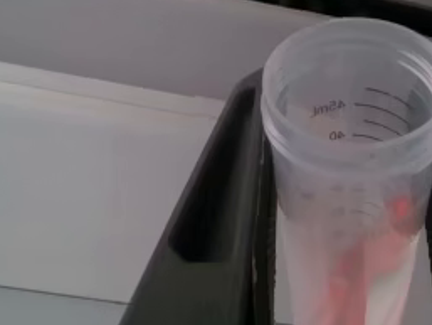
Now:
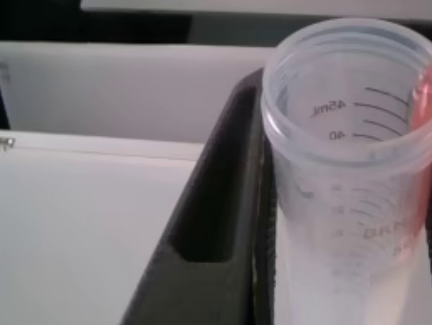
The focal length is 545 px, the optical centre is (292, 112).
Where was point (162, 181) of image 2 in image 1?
out of view
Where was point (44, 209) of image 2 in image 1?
out of view
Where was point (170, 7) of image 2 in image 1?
out of view
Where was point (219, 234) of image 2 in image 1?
on the gripper
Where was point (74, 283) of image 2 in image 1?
out of view
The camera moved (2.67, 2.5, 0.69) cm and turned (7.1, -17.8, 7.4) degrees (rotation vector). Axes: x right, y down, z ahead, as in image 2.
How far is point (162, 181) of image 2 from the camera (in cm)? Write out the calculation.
Match in image 1: out of view, so can't triangulate
Estimated depth: about 90.5 cm
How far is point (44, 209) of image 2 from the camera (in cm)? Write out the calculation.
Match in image 1: out of view, so can't triangulate
Estimated depth: about 100.0 cm
